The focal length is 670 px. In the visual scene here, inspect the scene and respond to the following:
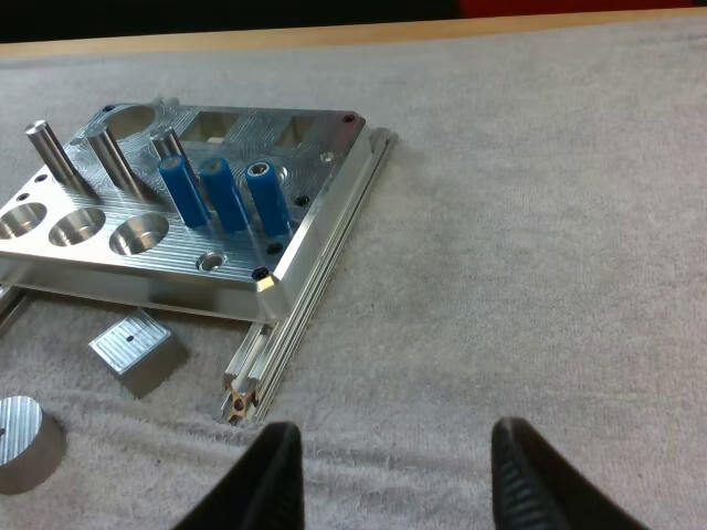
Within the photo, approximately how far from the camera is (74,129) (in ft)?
2.271

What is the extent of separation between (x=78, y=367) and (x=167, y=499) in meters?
0.134

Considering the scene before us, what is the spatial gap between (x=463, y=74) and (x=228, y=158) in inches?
10.13

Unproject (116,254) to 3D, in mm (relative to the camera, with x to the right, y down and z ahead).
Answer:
(-162, -14, 445)

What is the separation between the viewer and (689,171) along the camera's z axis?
19.13 inches

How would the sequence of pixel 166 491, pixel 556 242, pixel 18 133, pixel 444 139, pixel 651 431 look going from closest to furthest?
pixel 651 431, pixel 166 491, pixel 556 242, pixel 444 139, pixel 18 133

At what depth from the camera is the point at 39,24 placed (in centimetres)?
121.8

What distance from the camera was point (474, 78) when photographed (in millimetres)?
624

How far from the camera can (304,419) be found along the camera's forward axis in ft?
1.302

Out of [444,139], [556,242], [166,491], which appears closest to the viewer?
[166,491]

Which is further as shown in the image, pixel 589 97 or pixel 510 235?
pixel 589 97

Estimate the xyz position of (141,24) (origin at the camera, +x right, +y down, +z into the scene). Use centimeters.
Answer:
(-38.0, -43.3, 116.9)

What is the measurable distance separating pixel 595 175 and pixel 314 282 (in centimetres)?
22.6

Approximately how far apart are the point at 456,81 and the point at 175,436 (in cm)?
40.9

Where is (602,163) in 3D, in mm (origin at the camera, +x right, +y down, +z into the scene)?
(181, -84, 509)

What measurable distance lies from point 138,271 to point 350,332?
142 millimetres

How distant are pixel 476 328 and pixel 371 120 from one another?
0.262m

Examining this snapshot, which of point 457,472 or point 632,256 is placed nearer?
point 457,472

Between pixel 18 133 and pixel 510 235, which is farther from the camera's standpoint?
pixel 18 133

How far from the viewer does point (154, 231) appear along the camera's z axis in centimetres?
46.2

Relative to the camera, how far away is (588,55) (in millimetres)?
617

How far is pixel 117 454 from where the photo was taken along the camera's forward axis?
0.404 meters

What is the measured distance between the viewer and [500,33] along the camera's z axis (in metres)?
0.675
